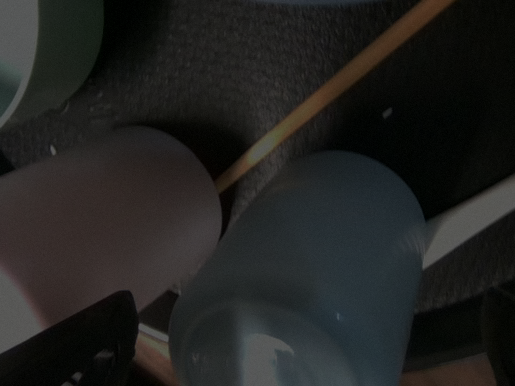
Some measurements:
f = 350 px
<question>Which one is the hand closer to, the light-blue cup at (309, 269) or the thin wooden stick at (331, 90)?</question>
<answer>The light-blue cup</answer>
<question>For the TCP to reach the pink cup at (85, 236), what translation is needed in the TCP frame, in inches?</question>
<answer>Left 2.6 inches, up 0.6 inches and forward 0.6 inches</answer>
